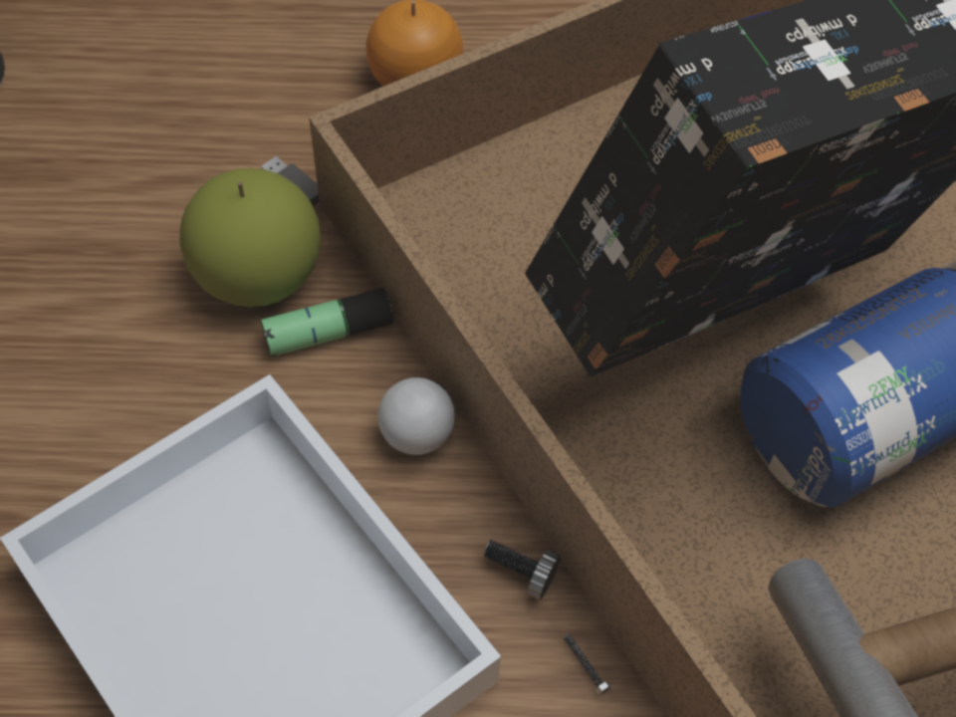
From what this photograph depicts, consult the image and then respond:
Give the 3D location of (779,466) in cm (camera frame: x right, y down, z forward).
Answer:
(15.4, 5.5, 69.4)

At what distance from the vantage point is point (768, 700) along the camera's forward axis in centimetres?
64.4

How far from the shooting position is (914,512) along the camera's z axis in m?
0.70

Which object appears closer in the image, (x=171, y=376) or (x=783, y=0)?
(x=171, y=376)

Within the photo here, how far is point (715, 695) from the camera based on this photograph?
1.882ft

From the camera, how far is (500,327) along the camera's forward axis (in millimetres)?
760

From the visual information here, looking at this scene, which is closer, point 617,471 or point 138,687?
point 138,687

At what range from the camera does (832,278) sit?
0.78m

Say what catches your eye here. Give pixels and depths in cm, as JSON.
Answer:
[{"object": "box", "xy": [753, 170], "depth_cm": 50.6}, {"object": "battery", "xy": [327, 322], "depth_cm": 74.0}]

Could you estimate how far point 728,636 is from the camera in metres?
0.66

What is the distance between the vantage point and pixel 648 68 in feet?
1.73

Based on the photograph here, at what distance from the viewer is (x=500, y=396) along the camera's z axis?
0.66 meters

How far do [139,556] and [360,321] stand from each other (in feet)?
0.56

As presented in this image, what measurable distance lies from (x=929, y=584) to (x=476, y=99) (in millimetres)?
368

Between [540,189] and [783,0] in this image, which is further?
[783,0]

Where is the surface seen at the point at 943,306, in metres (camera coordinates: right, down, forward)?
(0.229, -0.026, 0.670)

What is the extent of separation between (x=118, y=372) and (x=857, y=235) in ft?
1.30

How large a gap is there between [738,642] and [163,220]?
40.6 cm
